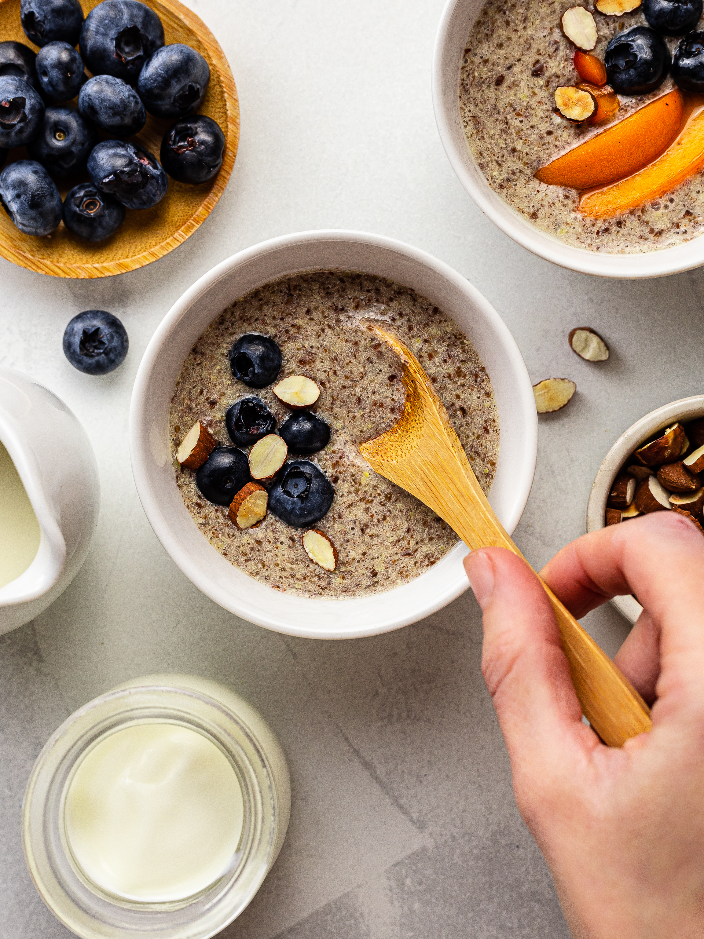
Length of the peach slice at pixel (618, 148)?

~4.3 cm

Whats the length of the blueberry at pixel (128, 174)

~2.4 cm

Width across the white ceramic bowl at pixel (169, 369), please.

~10.7 cm

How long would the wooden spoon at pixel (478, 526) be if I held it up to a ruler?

~12.6 cm

